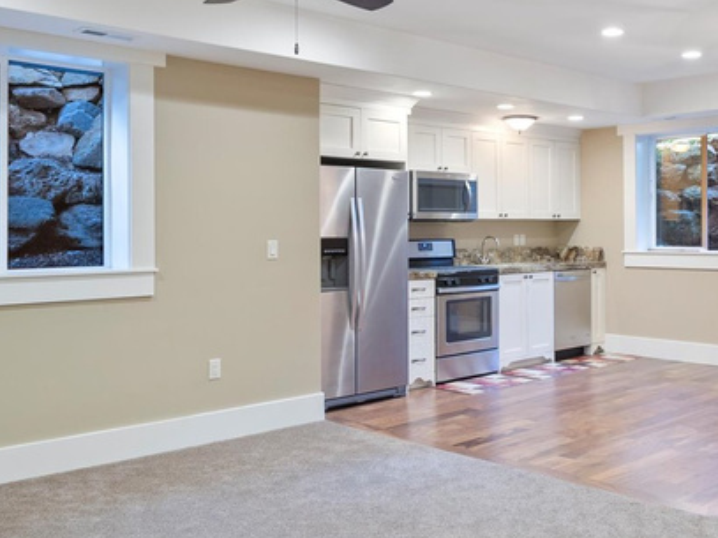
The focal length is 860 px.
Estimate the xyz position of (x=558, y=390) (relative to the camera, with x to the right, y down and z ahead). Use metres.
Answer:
(1.54, 0.92, 6.43)

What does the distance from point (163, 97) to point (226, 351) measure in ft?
5.06

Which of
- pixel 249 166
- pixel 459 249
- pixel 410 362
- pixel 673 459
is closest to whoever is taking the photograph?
pixel 673 459

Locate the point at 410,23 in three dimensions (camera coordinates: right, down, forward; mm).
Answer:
(344, -1564, 5401)

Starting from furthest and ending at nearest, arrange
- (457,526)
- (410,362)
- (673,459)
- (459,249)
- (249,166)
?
1. (459,249)
2. (410,362)
3. (249,166)
4. (673,459)
5. (457,526)

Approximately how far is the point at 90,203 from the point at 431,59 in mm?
2371

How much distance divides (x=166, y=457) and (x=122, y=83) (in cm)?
208

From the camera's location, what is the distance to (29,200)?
15.9ft

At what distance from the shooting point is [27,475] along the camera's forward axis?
4654mm

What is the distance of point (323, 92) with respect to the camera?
600 cm

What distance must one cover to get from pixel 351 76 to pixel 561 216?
3.49 meters

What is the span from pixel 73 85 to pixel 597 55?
11.8 ft

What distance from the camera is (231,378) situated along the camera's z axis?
213 inches

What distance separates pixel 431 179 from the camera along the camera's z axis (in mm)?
6940

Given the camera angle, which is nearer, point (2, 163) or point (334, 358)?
point (2, 163)

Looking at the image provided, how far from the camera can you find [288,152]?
18.4 feet

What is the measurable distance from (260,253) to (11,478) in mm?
1824

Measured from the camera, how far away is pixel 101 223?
5.06 metres

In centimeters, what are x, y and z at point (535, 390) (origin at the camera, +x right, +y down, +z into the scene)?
(137, 93, 649)

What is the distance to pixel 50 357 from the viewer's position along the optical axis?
4.76 meters

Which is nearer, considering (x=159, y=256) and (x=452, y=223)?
(x=159, y=256)

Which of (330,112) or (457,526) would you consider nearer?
(457,526)

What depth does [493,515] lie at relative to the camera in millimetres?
3725
